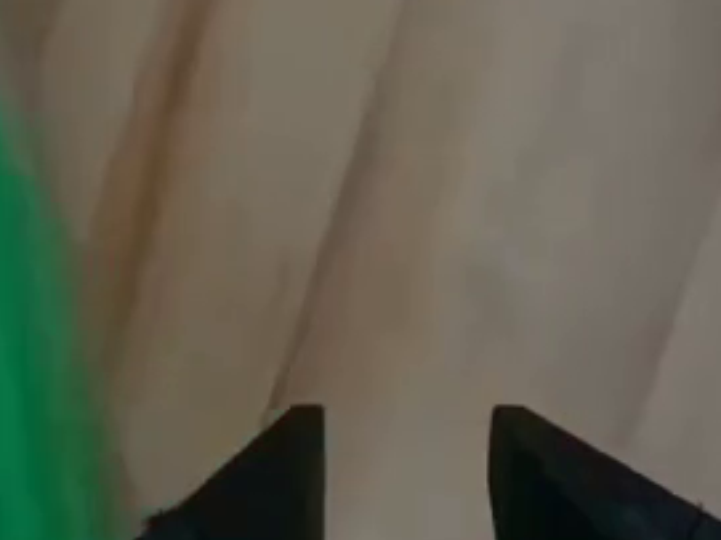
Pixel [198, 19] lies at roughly 13.6 in from the camera.
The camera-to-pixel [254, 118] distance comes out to 13.5 in.
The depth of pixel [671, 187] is 13.3 in.
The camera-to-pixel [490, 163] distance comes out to 13.4 in.
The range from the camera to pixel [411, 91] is 13.4 in.
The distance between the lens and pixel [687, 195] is 13.3 in.
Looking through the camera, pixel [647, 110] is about 13.3 in away.
